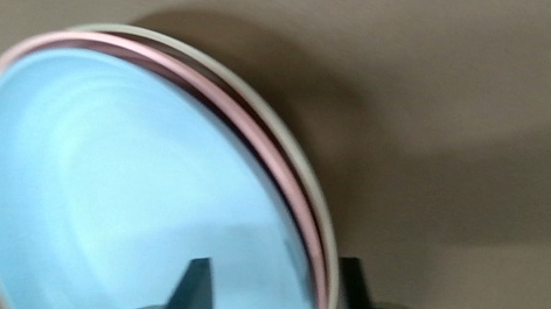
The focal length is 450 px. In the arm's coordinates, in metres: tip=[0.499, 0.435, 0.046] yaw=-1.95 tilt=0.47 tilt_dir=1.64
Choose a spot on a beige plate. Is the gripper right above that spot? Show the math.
Beige plate: pixel (327, 229)
Spot straight below the gripper: (292, 257)
Error right in the image ≈ 0.014 m
Error up in the image ≈ 0.016 m
Image right, in the arm's axes = (cos(yaw), sin(yaw)) = (cos(-1.95), sin(-1.95)) = (-0.370, -0.929)
Image up, in the arm's axes = (-sin(yaw), cos(yaw)) = (0.929, -0.370)
Move = error right × image right + error up × image up = 0.014 × (-0.370, -0.929) + 0.016 × (0.929, -0.370) = (0.010, -0.019) m
Goal = tip + move = (0.499, 0.435) + (0.010, -0.019) = (0.509, 0.416) m
Length of the move = √(0.010² + (-0.019)²) = 0.021 m
Lined up (within 0.02 m)? 0.021 ≥ 0.02, so no
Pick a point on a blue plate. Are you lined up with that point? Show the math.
Blue plate: pixel (126, 196)
Spot straight below the gripper: (292, 257)
Error right in the image ≈ -0.091 m
Error up in the image ≈ 0.006 m
Image right, in the arm's axes = (cos(yaw), sin(yaw)) = (cos(-1.95), sin(-1.95)) = (-0.370, -0.929)
Image up, in the arm's axes = (-sin(yaw), cos(yaw)) = (0.929, -0.370)
Move = error right × image right + error up × image up = -0.091 × (-0.370, -0.929) + 0.006 × (0.929, -0.370) = (0.039, 0.082) m
Goal = tip + move = (0.499, 0.435) + (0.039, 0.082) = (0.538, 0.517) m
Length of the move = √(0.039² + 0.082²) = 0.091 m
Lined up (within 0.02 m)? 0.091 ≥ 0.02, so no
